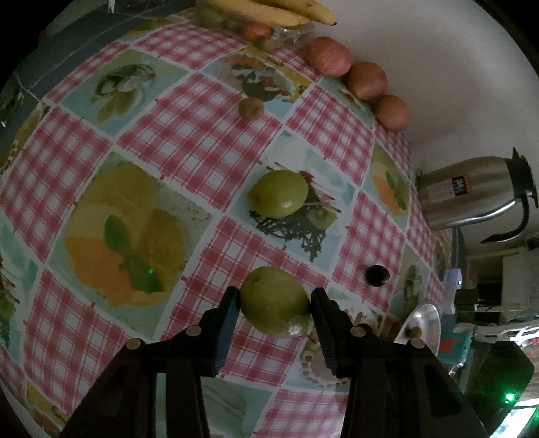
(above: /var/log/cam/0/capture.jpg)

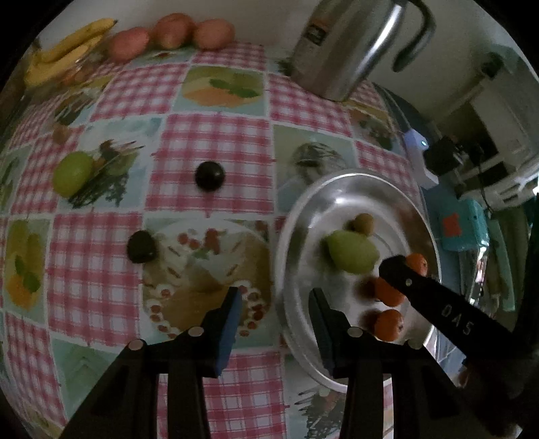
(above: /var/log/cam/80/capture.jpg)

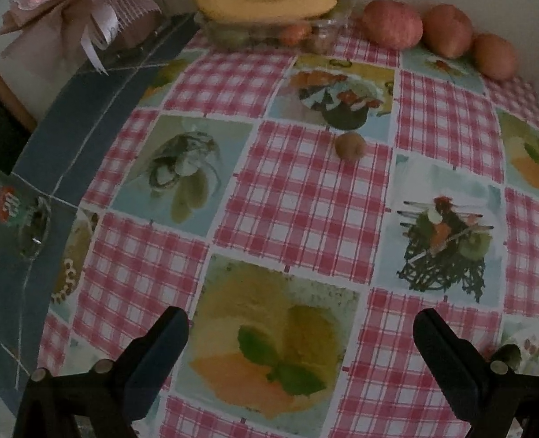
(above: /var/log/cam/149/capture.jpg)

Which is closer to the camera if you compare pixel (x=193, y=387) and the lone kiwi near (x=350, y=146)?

pixel (x=193, y=387)

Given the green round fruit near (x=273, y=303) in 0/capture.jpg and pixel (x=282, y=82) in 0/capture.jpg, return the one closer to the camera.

the green round fruit near (x=273, y=303) in 0/capture.jpg

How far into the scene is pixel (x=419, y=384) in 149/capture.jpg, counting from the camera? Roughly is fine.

146 mm

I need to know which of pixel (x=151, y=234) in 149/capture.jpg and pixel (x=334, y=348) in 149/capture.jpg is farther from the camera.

pixel (x=151, y=234) in 149/capture.jpg

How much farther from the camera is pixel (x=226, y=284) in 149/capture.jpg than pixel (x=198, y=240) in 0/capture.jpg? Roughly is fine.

38 mm

